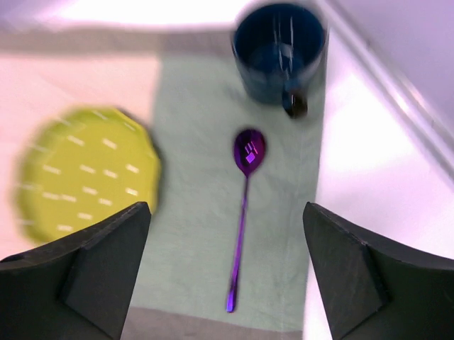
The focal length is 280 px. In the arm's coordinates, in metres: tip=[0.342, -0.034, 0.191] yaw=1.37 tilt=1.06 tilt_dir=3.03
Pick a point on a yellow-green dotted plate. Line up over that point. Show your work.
Yellow-green dotted plate: pixel (92, 164)
Where the gripper would land: (252, 217)
Error right in the picture: about -0.212 m
Error up in the picture: about 0.070 m
Picture right, in the arm's axes = (cos(yaw), sin(yaw)) = (cos(1.37), sin(1.37)) = (0.199, 0.980)
Picture up, in the arm's axes = (-sin(yaw), cos(yaw)) = (-0.980, 0.199)
Move = error right * picture right + error up * picture up = -0.212 * (0.199, 0.980) + 0.070 * (-0.980, 0.199) = (-0.111, -0.194) m
New position = tip + move = (0.342, -0.034) + (-0.111, -0.194) = (0.231, -0.228) m
Distance to move = sqrt((-0.111)^2 + (-0.194)^2) = 0.224 m
Already lined up (within 0.02 m)? 0.224 >= 0.02, so no
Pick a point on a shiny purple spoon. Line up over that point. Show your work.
Shiny purple spoon: pixel (250, 146)
Where the gripper would land: (252, 217)
Error right in the picture: about -0.001 m
Error up in the picture: about 0.085 m
Picture right, in the arm's axes = (cos(yaw), sin(yaw)) = (cos(1.37), sin(1.37)) = (0.199, 0.980)
Picture up, in the arm's axes = (-sin(yaw), cos(yaw)) = (-0.980, 0.199)
Move = error right * picture right + error up * picture up = -0.001 * (0.199, 0.980) + 0.085 * (-0.980, 0.199) = (-0.083, 0.016) m
New position = tip + move = (0.342, -0.034) + (-0.083, 0.016) = (0.259, -0.018) m
Distance to move = sqrt((-0.083)^2 + 0.016^2) = 0.085 m
Already lined up (within 0.02 m)? 0.085 >= 0.02, so no
